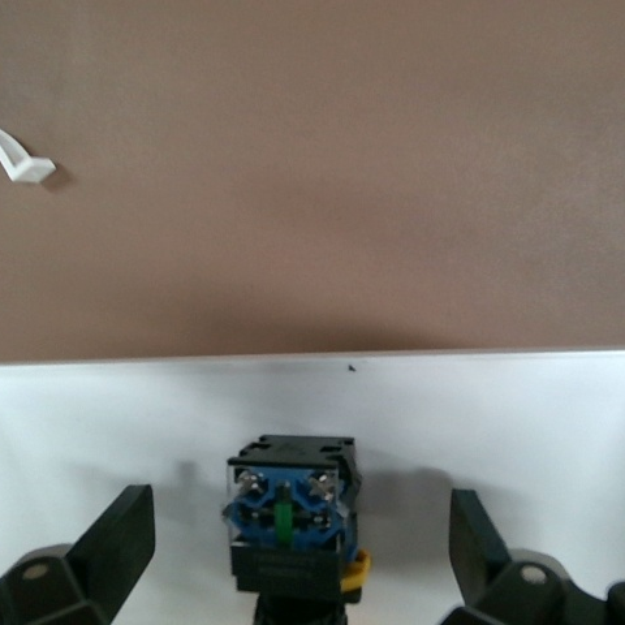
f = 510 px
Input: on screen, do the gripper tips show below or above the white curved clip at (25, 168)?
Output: below
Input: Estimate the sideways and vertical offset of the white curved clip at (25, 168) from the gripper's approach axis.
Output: left: 22.9 centimeters, then up: 14.6 centimeters
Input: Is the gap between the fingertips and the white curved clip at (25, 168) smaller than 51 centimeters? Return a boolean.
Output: true
